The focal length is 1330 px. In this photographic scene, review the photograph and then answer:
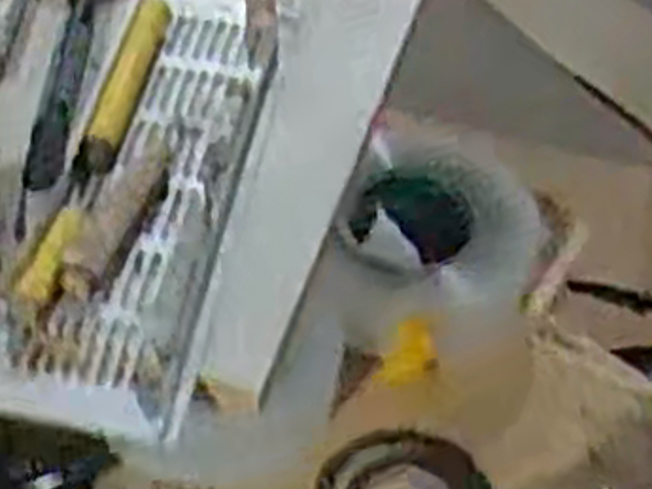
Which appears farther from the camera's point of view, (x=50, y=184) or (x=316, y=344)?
(x=316, y=344)

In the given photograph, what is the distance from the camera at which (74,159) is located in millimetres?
539

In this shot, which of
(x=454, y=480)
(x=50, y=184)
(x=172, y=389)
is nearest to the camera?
(x=172, y=389)

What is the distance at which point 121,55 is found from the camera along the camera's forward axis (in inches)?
23.05

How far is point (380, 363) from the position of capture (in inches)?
28.81

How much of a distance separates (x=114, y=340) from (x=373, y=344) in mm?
272

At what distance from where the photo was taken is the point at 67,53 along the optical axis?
57.7cm

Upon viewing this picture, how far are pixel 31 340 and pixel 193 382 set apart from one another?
2.50 inches

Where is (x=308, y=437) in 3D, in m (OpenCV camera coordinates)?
(-0.009, 0.102, 0.709)

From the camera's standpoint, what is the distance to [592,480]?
698 millimetres

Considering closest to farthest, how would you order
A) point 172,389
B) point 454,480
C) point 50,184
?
point 172,389 → point 50,184 → point 454,480

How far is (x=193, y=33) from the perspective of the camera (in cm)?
60.4

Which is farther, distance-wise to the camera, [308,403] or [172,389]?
[308,403]

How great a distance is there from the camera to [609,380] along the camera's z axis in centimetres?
75.5

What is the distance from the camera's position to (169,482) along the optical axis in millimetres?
685

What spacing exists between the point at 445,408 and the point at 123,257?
10.55 inches

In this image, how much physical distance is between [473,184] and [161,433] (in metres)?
0.363

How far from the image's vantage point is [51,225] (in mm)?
511

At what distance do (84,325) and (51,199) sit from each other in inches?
2.56

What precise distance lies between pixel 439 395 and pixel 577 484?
8.5cm

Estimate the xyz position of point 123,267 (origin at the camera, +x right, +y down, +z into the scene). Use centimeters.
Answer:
(-7.8, 0.9, 50.7)

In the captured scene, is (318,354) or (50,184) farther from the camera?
(318,354)

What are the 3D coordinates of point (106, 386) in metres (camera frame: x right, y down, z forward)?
(-0.078, 0.051, 0.471)
